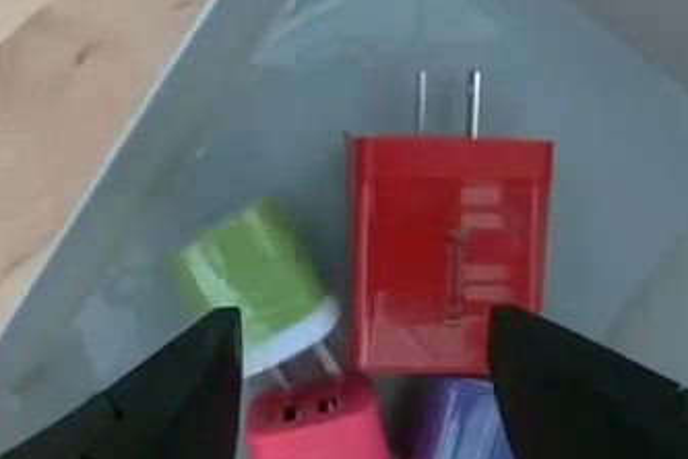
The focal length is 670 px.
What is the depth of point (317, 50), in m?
0.175
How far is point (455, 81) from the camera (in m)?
0.177
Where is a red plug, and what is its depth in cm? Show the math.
Pixel: (449, 193)
Edges: (354, 223), (546, 223)
Apparent size = 546 - 354 = 192 px
Actual size ≈ 4.4 cm
Depth = focal length × actual size / apparent size = 670 × 4.4 / 192 = 15.4 cm
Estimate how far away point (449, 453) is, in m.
0.163
